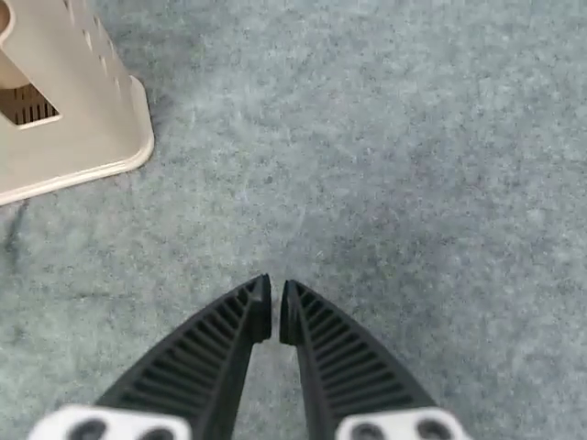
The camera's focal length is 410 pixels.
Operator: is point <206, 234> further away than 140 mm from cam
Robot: Yep.
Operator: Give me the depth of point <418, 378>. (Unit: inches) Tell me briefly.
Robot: Along the camera's viewing axis, point <418, 378> is 8.0 in out.
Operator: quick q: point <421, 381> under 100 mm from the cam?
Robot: Nope.
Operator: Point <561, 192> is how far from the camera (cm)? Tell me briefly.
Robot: The camera sees point <561, 192> at a depth of 23.7 cm.
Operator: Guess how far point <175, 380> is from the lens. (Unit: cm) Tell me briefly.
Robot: The range from the camera to point <175, 380> is 8.6 cm.
